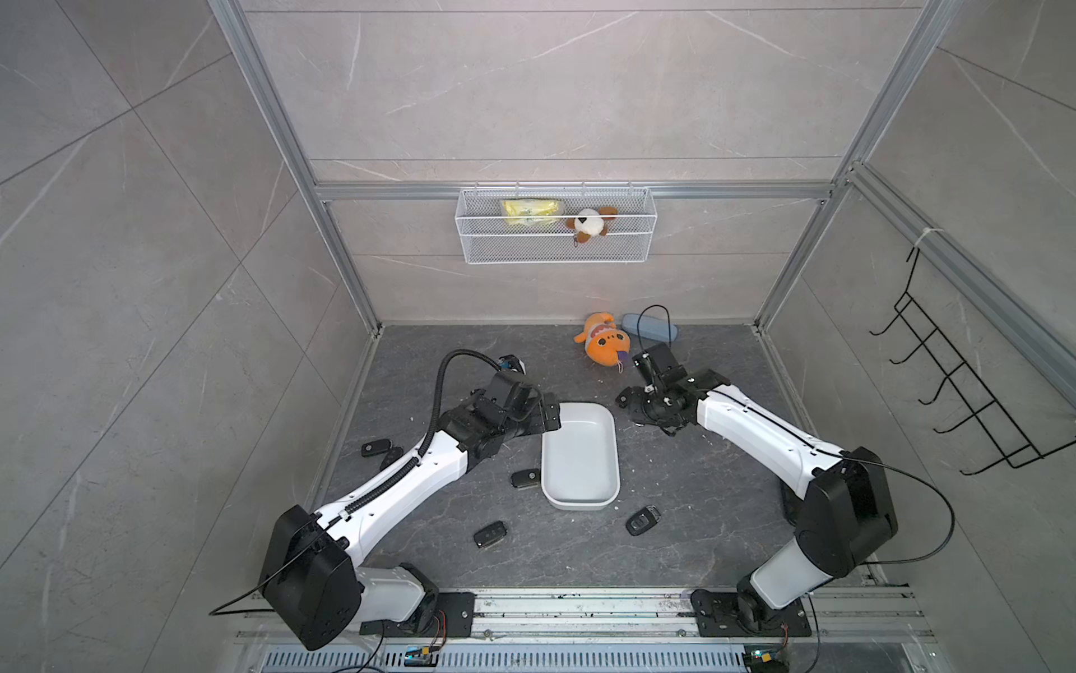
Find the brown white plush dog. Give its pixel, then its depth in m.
(584, 230), 0.874 m
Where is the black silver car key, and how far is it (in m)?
(638, 523), 0.845 m
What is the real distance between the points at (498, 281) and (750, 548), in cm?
88.5
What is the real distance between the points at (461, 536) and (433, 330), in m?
0.612
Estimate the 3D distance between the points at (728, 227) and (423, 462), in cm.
92.4
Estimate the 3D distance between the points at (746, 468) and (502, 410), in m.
0.647
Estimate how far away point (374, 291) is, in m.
1.172
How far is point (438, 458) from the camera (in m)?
0.519
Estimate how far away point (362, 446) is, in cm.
96.3
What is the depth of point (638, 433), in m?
1.000
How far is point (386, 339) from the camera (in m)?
1.215
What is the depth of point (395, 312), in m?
1.237
